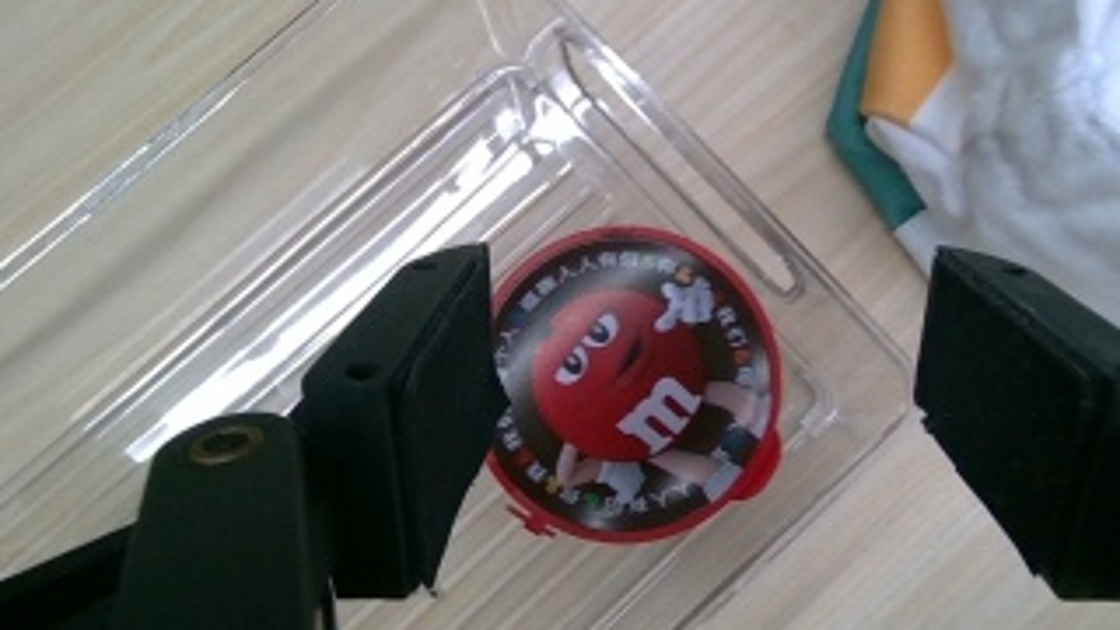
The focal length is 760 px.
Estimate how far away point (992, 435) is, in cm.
9.2
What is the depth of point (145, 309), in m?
0.240
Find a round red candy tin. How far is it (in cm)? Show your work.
Position in the image: (638, 365)
Opposite edges: (635, 229), (635, 540)
Apparent size = 540 - 229 = 311 px
Physical size ≈ 6.3 cm
Depth = focal length · physical size / apparent size = 760 · 6.3 / 311 = 15.4 cm
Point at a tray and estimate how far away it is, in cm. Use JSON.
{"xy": [432, 120], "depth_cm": 24.7}
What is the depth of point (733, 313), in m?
0.156
